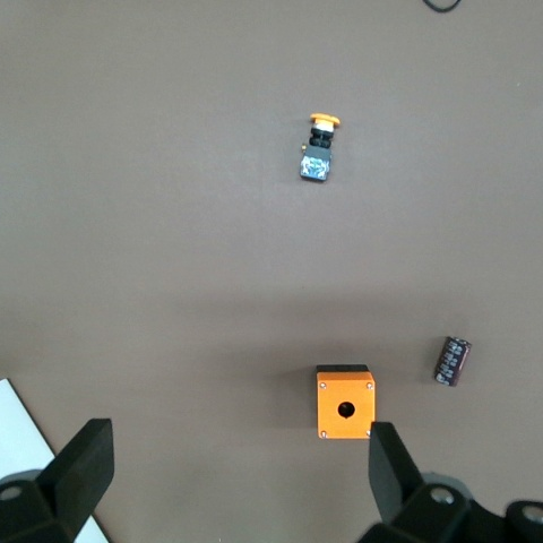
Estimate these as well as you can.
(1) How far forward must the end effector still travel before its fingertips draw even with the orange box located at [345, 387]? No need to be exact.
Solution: Around 38 cm forward.
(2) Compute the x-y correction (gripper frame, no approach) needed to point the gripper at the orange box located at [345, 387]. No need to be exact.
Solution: Move 11 cm right and 13 cm down.
